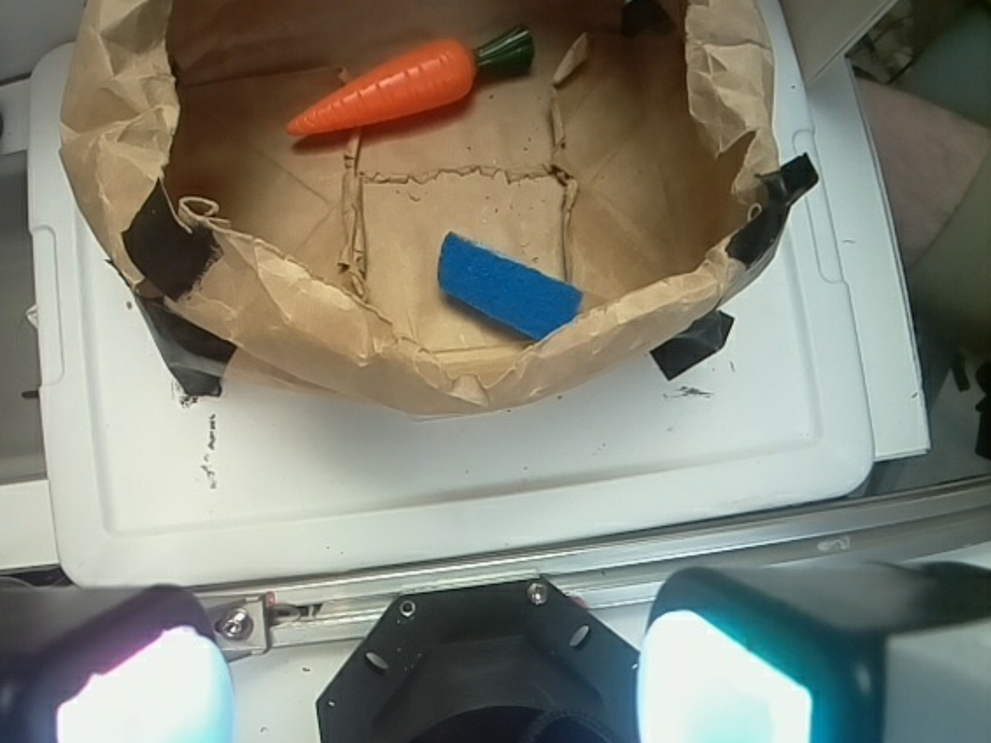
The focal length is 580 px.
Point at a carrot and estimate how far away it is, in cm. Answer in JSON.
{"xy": [398, 86], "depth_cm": 27.5}
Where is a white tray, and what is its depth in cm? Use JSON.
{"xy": [459, 489], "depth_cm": 28.2}
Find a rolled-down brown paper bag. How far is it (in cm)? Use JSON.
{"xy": [303, 323], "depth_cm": 16.6}
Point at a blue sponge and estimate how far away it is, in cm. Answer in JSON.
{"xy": [508, 284], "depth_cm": 26.9}
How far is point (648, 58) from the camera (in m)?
0.280
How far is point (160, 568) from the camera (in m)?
0.283
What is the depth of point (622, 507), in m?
0.279
